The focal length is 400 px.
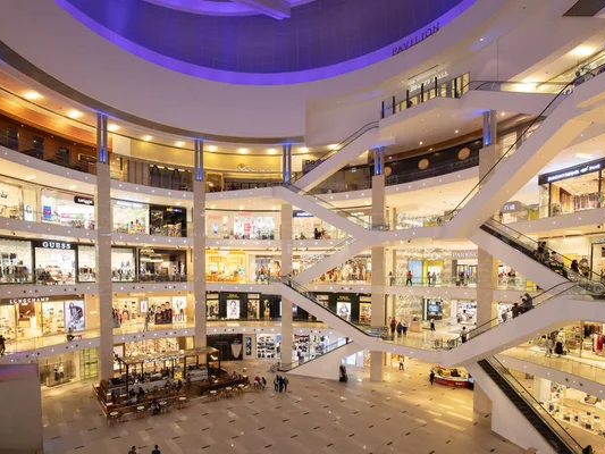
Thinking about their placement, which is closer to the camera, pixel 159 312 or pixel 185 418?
pixel 185 418

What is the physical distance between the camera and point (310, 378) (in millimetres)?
20218

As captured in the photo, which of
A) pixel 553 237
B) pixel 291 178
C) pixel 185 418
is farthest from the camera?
pixel 291 178

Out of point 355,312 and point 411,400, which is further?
point 355,312

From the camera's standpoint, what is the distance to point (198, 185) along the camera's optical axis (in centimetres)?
2190

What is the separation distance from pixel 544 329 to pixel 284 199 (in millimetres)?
13548

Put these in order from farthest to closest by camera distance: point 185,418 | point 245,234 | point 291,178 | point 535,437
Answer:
point 245,234 > point 291,178 > point 185,418 > point 535,437

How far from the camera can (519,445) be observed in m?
12.6

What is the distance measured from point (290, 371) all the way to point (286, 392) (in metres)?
2.97

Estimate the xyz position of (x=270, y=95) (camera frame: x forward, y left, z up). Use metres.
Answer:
(21.09, 1.67, 6.88)

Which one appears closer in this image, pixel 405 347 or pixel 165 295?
pixel 405 347

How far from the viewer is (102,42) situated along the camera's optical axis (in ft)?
54.5

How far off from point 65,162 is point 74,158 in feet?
13.4

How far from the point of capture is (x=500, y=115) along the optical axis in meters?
16.1

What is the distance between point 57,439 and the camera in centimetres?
1282

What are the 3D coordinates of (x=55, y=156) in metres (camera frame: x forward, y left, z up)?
(17.15, 10.54, 3.02)

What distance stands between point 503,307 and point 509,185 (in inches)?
421

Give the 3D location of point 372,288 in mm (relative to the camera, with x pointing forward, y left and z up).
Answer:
(19923, -3496, -3070)

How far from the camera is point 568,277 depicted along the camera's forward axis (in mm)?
10961

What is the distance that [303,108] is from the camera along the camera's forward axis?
2106cm

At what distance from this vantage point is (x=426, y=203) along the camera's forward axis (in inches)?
918

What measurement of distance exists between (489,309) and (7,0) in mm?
19697

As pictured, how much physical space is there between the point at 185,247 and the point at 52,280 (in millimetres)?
9049
